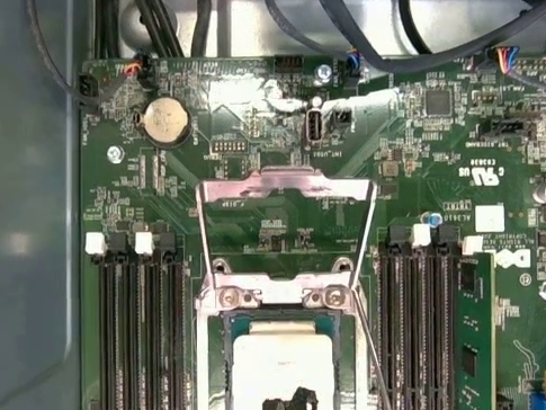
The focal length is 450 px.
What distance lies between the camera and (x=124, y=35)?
0.736ft

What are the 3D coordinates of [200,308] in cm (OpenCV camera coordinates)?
(-3.2, 4.6, 19.6)

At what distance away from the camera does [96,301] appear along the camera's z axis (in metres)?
0.196

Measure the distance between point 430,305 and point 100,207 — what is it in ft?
0.507

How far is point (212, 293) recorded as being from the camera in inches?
7.70

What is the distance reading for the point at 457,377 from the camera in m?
0.193

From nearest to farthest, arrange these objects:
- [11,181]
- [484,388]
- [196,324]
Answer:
[11,181], [484,388], [196,324]

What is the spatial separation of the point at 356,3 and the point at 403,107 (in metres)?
0.060

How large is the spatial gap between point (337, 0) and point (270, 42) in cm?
7.1

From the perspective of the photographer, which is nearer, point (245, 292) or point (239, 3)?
point (245, 292)

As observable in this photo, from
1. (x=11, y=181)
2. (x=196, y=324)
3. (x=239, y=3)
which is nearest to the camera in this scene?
(x=11, y=181)

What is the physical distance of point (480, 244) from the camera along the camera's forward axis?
7.20 inches

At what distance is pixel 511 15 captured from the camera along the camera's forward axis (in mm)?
227

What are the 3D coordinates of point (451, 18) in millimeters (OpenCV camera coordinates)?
(88, -91, 226)

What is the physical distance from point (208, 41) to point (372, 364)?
0.172 meters

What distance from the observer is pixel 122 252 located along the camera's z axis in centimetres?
18.5

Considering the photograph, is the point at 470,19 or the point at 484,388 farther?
the point at 470,19

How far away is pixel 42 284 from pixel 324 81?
0.485 ft

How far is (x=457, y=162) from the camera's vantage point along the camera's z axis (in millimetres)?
207

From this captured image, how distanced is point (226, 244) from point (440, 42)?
0.471 ft

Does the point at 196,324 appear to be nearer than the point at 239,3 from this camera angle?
Yes

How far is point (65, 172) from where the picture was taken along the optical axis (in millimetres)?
193

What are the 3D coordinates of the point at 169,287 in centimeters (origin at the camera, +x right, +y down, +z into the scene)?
(-4.6, 3.7, 19.5)
